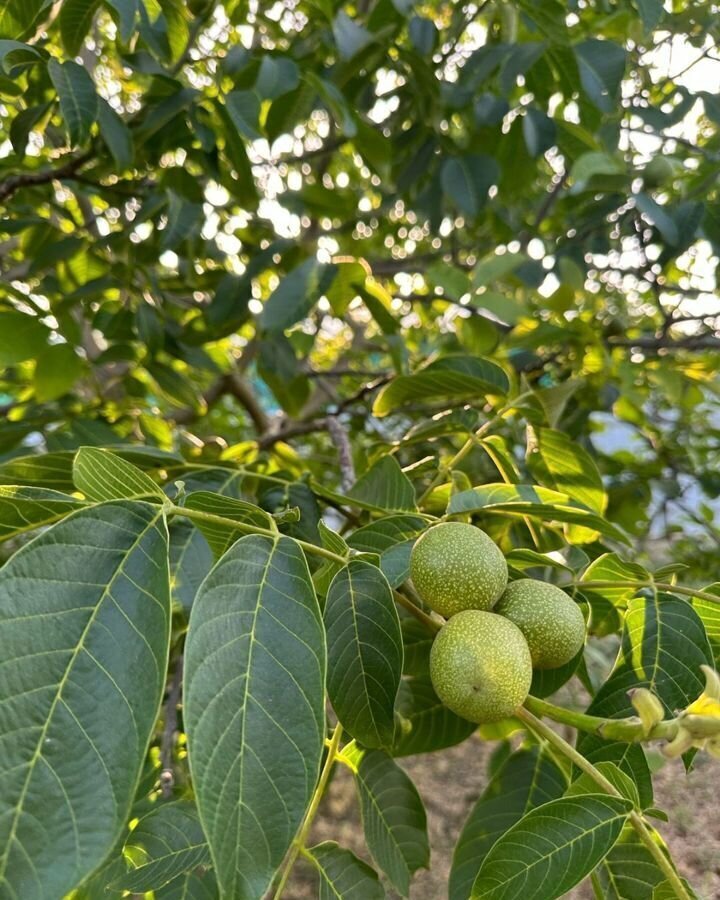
**Question:** how far the cluster of walnuts at 482,634 from the thin twig at 170,732
Use inches.
**Answer:** 9.2 in

**Question:** how far the leaf stem at 303,544 from the brown branch at 342,452
Use inches.
**Answer:** 10.2 in

**Question:** how far the green leaf at 364,652 from the green walnut at 481,666
Use inches.
**Answer:** 1.9 in

**Question:** how far pixel 543,616 from pixel 67,758
Use inches.
**Answer:** 8.1 in

**Question:** how far pixel 33,694 from pixel 261,692
Use inches.
**Answer:** 2.9 in

**Question:** Range to the brown branch at 342,452 (inches)?
**Answer:** 26.1 in

**Question:** What is the distance between the camera and the green leaf at 364,652 (inches)?
**Answer:** 15.9 in

**Question:** depth of the green walnut at 481,666
Use inches.
**Answer:** 15.5 in

